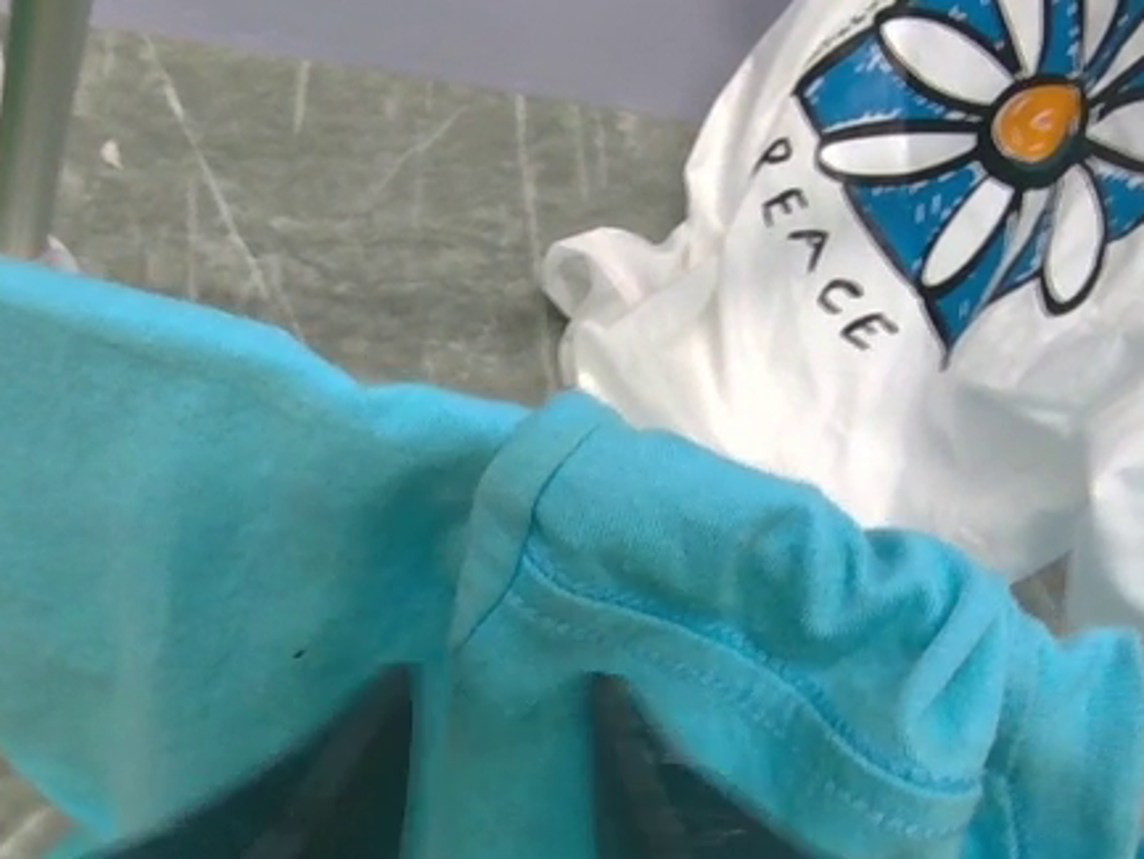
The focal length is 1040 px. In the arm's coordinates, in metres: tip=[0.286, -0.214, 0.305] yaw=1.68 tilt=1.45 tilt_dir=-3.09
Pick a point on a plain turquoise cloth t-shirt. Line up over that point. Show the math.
Plain turquoise cloth t-shirt: pixel (143, 535)
Going straight down, the gripper lands at: (502, 692)
Gap right in the picture ≈ -0.052 m
Gap up in the picture ≈ 0.020 m
Picture right, in the arm's axes = (cos(yaw), sin(yaw)) = (cos(1.68), sin(1.68)) = (-0.109, 0.994)
Picture up, in the arm's axes = (-sin(yaw), cos(yaw)) = (-0.994, -0.109)
Move = gap right × picture right + gap up × picture up = -0.052 × (-0.109, 0.994) + 0.020 × (-0.994, -0.109) = (-0.014, -0.054) m
New position = tip + move = (0.286, -0.214) + (-0.014, -0.054) = (0.272, -0.268) m
Length of the move = √((-0.014)² + (-0.054)²) = 0.056 m
Already lined up (within 0.02 m)? 0.056 ≥ 0.02, so no
